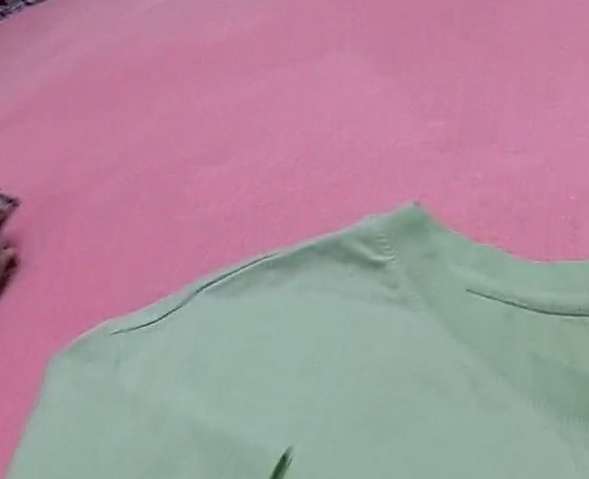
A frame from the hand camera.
Is the surface at (443, 29) or is the surface at (190, 195) the farther one from the camera?
A. the surface at (443, 29) B. the surface at (190, 195)

A. the surface at (443, 29)

Need the closer of the surface at (111, 48) and the surface at (262, 454) to the camera.
A. the surface at (262, 454) B. the surface at (111, 48)

A. the surface at (262, 454)

How far do you reckon the surface at (439, 291) is from the surface at (227, 14)?
A. 0.475m B. 0.789m

A. 0.475m

Depth of the surface at (439, 291) from the viewer?
A. 0.405m B. 0.196m

B. 0.196m

